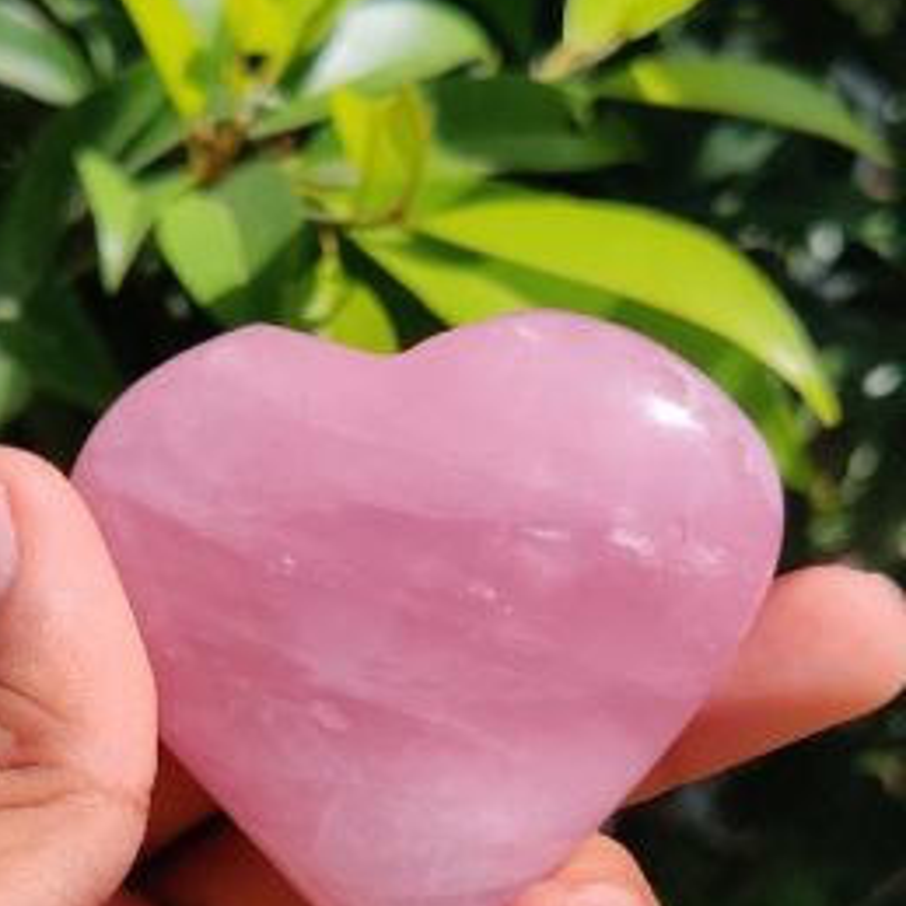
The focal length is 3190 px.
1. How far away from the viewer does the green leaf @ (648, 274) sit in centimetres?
Roughly 39.7 centimeters.
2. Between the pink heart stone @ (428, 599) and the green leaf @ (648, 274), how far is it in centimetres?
Roughly 5.8 centimeters.
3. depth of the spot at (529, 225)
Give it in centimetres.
Roughly 40.3 centimeters.
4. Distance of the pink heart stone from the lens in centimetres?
Roughly 36.6 centimeters.
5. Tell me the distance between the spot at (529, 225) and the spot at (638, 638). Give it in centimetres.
Roughly 6.3 centimeters.
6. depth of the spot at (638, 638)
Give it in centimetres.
Roughly 36.8 centimeters.
